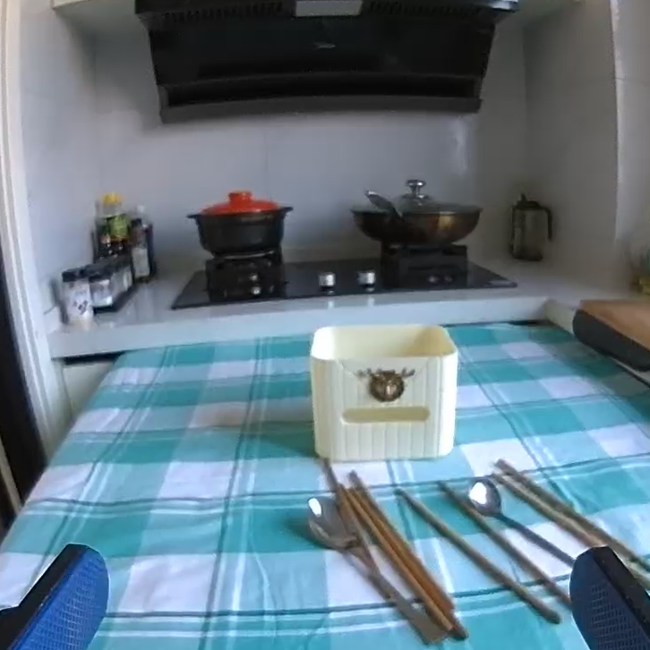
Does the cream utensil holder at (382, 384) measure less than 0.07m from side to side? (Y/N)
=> N
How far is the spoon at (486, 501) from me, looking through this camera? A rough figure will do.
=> 0.53m
